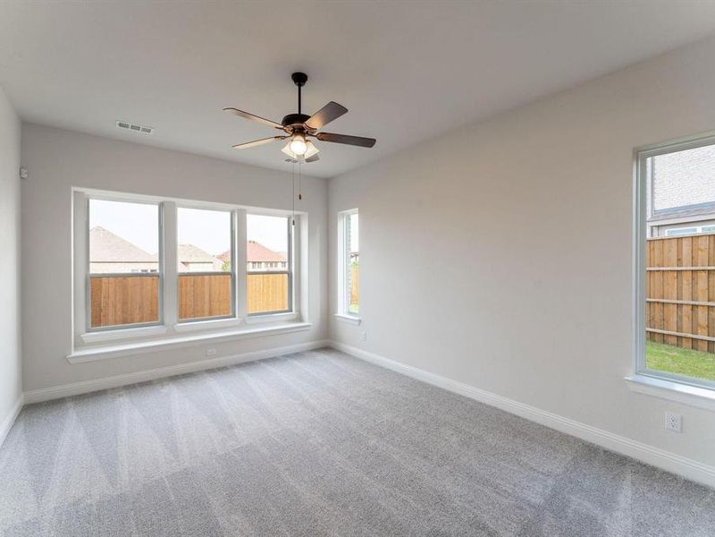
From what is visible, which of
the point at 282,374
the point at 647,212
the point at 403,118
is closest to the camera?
the point at 647,212

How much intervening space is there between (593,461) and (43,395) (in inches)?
202

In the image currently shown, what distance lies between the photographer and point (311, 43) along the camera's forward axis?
2254mm

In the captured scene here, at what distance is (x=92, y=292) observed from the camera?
158 inches

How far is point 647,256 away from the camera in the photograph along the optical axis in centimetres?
255

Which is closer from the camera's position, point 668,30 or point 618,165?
point 668,30

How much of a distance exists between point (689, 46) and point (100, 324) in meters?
6.08

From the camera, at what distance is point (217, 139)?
391 centimetres

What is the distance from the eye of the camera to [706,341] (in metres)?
2.35

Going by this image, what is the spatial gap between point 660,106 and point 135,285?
5.54 metres

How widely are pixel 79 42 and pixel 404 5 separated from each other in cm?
216

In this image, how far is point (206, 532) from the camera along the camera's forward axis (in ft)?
5.93

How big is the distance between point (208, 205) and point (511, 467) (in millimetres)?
4610

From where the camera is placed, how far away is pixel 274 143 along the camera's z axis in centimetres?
401

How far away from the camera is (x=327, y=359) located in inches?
197

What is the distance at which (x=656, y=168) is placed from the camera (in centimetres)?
251

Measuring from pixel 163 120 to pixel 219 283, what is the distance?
2.33 m

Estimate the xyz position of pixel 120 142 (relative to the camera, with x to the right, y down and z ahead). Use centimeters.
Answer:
(-282, -149, 393)

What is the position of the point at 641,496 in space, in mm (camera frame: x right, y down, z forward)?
(1768, 1419, 2109)

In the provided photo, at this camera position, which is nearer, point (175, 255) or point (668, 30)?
point (668, 30)

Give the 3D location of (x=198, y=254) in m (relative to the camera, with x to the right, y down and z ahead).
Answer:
(-2.28, -0.20, 4.77)

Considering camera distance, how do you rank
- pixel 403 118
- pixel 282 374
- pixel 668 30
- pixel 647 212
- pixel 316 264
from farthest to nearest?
pixel 316 264, pixel 282 374, pixel 403 118, pixel 647 212, pixel 668 30

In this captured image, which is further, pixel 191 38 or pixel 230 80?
pixel 230 80
